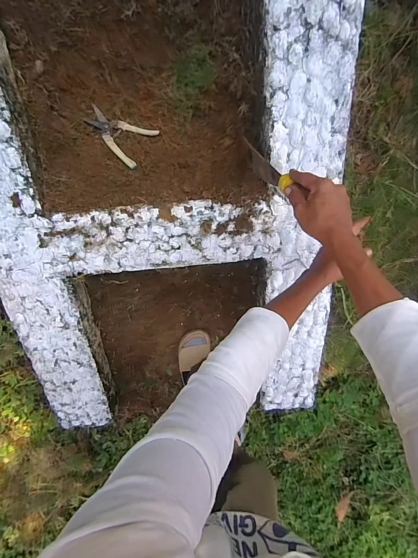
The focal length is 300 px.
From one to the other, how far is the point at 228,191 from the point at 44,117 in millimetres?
423

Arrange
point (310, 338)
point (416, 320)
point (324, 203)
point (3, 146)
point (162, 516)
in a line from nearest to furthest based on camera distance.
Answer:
point (162, 516) < point (416, 320) < point (324, 203) < point (3, 146) < point (310, 338)

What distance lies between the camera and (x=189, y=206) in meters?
0.651

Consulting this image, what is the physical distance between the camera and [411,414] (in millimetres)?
275

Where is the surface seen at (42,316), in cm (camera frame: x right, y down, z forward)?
(-42.6, 9.7, 75.9)

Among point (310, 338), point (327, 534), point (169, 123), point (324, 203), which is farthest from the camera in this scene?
point (327, 534)

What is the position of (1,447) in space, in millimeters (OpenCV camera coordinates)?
(-761, 617, 1085)

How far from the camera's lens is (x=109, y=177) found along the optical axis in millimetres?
661

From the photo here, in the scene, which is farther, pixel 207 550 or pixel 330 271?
pixel 330 271

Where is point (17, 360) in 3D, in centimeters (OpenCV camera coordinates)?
(-53.7, 22.9, 83.1)

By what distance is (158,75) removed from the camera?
0.666m

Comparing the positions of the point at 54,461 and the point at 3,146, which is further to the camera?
the point at 54,461

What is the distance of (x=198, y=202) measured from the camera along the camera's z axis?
2.130ft

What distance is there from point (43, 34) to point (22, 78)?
10.3 cm

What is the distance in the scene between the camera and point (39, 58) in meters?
0.619

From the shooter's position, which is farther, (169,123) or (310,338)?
(310,338)

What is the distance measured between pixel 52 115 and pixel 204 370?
25.24 inches

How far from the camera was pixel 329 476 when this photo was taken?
3.937 feet

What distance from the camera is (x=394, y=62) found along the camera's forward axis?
63.7cm

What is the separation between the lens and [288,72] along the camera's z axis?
542 mm

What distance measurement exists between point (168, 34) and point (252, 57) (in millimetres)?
193

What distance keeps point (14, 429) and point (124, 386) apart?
15.47 inches

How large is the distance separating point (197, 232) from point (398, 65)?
0.560 meters
